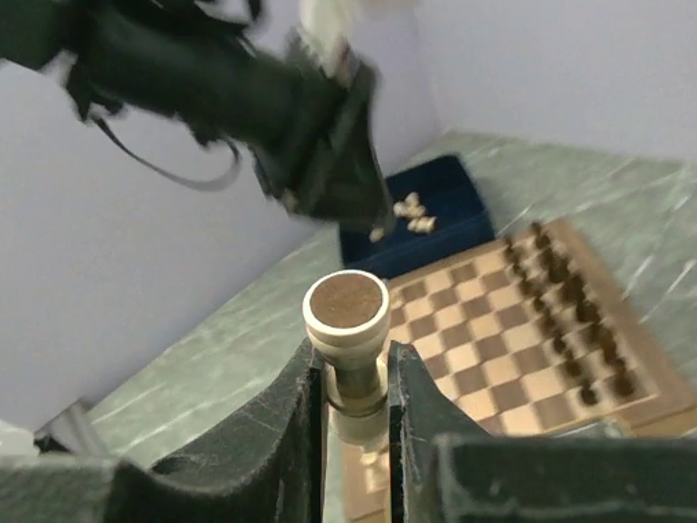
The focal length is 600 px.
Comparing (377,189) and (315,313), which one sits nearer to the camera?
(315,313)

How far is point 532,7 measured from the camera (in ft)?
2.46

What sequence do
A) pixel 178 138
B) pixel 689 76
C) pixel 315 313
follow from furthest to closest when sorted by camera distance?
pixel 178 138 > pixel 689 76 > pixel 315 313

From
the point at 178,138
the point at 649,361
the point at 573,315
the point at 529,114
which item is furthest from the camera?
the point at 529,114

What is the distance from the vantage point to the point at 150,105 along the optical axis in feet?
1.06

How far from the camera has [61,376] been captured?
783 mm

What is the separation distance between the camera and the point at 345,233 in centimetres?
79.1

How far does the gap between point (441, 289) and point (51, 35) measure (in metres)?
0.45

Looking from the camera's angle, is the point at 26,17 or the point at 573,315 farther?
the point at 573,315

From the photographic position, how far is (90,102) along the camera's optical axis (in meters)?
0.32

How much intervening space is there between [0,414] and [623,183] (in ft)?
2.68

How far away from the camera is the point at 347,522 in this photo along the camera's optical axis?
19.54 inches

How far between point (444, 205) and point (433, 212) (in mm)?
18

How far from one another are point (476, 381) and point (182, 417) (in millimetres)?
357

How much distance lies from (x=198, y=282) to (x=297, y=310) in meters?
0.17

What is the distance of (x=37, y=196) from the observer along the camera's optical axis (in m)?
0.72

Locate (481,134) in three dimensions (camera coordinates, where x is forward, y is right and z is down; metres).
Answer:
(0.955, 0.216, -0.204)

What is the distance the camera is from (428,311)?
626 millimetres

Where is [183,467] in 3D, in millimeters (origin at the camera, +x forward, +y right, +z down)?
(75, -20, 26)

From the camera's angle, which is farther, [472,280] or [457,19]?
[457,19]

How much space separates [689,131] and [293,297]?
525 millimetres

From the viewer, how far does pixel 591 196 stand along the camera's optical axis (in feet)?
2.33

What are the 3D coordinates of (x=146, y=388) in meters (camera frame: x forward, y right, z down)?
(0.772, -0.256, 0.163)
